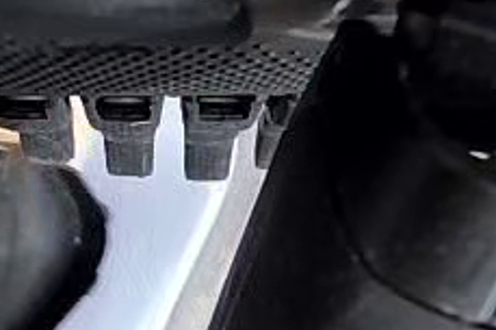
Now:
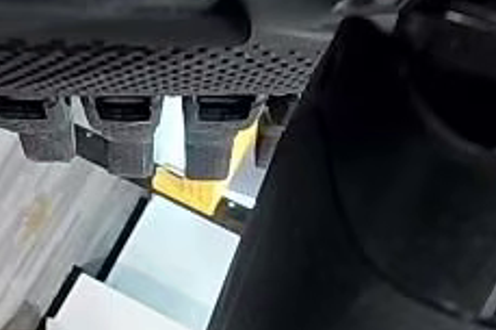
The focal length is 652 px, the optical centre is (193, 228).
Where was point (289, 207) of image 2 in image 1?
on the gripper
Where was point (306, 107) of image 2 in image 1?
on the gripper
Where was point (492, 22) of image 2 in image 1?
on the gripper
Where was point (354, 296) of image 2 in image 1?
on the gripper
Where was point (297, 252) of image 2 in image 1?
on the gripper
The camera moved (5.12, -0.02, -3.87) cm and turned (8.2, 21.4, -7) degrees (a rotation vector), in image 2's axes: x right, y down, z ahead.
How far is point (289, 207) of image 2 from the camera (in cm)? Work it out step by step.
In image 1: it moves with the camera, so can't triangulate
Depth ≈ 6.5 cm
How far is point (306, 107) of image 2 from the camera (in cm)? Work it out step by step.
In image 1: it moves with the camera, so can't triangulate
Depth ≈ 6.4 cm
